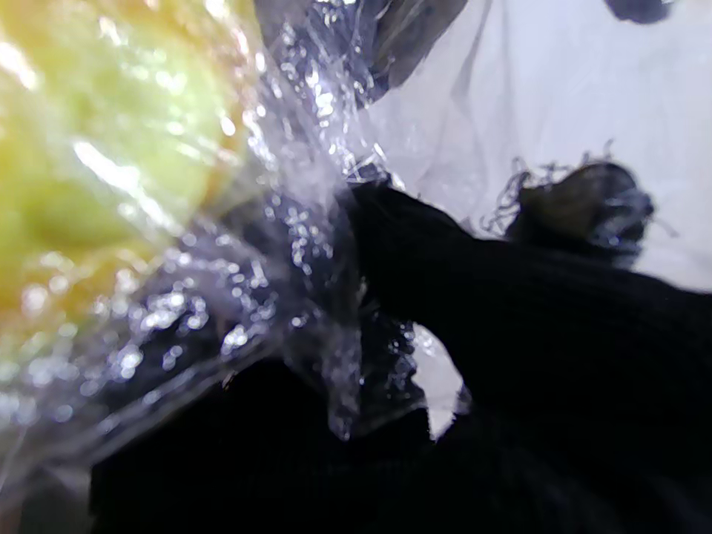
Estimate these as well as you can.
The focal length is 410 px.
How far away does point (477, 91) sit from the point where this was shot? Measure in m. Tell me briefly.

Point (477, 91) lies at roughly 0.603 meters from the camera.

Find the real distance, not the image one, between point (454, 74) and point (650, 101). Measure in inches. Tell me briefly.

The real-world distance between point (454, 74) and point (650, 101) is approximately 14.9 inches.

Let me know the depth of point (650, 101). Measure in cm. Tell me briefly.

Looking through the camera, point (650, 101) is about 70.1 centimeters away.

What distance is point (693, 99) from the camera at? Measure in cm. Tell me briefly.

The camera sees point (693, 99) at a depth of 73.2 centimeters.

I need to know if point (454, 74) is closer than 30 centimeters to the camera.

No.

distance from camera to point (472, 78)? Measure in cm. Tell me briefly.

The camera is separated from point (472, 78) by 60.6 centimeters.

